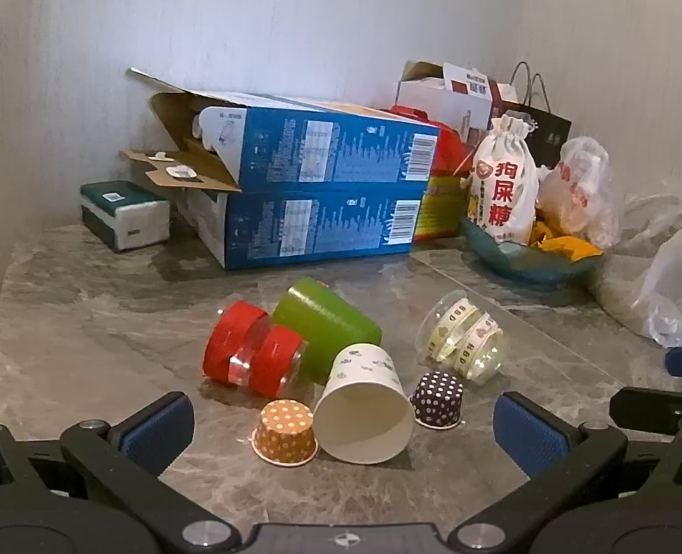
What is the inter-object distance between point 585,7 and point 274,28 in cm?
76.3

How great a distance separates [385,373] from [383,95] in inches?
28.54

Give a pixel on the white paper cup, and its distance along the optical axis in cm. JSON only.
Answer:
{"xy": [365, 418], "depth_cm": 30.6}

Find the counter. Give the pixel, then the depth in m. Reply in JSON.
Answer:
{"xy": [94, 309], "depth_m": 0.441}

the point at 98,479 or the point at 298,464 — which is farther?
the point at 298,464

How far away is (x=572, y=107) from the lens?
3.228 ft

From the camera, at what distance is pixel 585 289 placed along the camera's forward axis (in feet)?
2.303

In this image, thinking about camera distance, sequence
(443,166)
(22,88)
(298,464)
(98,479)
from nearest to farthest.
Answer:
(98,479)
(298,464)
(22,88)
(443,166)

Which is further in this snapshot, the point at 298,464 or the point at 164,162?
the point at 164,162

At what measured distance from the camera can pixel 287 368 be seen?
1.132 feet

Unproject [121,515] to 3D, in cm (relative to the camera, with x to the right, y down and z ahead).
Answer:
(-3.4, 3.6, 5.9)

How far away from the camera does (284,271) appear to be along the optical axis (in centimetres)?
59.7

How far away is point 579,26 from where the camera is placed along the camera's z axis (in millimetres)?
906

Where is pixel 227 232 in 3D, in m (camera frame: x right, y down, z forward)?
(-0.136, -0.054, 0.546)

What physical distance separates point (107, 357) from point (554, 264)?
1.884ft

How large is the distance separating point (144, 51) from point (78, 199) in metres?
0.252

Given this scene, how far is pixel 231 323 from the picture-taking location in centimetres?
35.1

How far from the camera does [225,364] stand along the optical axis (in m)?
0.344

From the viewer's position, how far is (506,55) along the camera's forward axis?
1.051 meters
